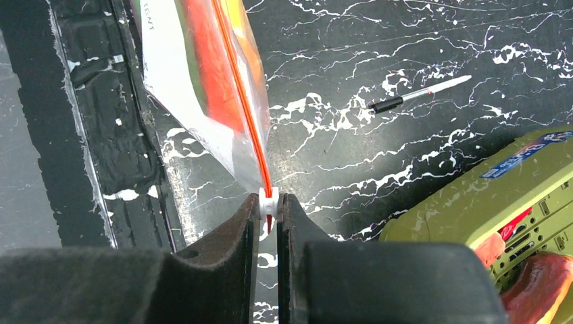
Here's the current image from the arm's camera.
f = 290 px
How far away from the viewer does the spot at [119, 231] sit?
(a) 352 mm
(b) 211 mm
a
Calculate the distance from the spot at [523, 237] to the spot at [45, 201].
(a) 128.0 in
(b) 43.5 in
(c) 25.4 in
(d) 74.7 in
c
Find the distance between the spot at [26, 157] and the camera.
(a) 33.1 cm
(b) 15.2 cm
a
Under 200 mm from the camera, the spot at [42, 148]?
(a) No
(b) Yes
a
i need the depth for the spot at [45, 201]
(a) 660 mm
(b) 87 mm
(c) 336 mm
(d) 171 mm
c
